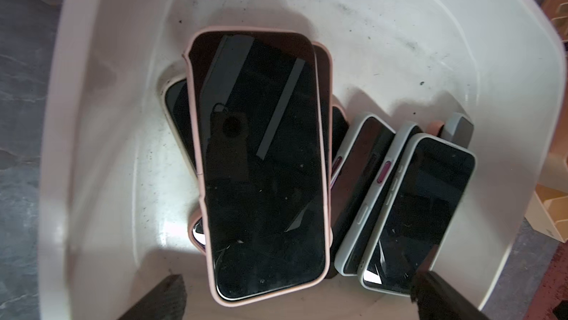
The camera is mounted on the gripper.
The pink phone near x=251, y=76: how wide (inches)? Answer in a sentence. The span of the pink phone near x=251, y=76 from edge to edge is 3.0 in.
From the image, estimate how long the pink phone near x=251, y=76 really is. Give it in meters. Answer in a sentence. Taking its longest dimension, the pink phone near x=251, y=76 measures about 0.150 m.
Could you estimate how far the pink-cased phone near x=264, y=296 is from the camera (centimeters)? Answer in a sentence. The depth of the pink-cased phone near x=264, y=296 is 14.8 cm.
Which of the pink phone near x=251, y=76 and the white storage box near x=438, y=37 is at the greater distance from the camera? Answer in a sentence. Out of the pink phone near x=251, y=76 and the white storage box near x=438, y=37, the one further from the camera is the white storage box.
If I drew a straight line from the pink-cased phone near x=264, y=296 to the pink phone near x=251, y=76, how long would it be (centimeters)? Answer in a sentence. Measured point to point, the pink-cased phone near x=264, y=296 and the pink phone near x=251, y=76 are 12.4 cm apart.
